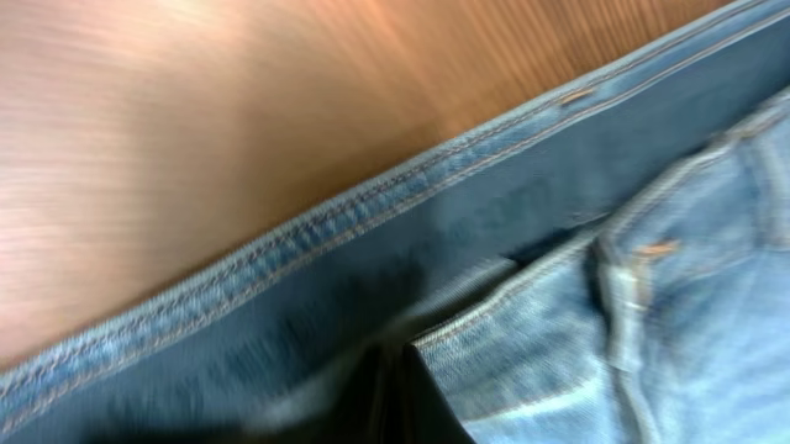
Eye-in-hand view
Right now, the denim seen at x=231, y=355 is 4 cm from the gripper tips.
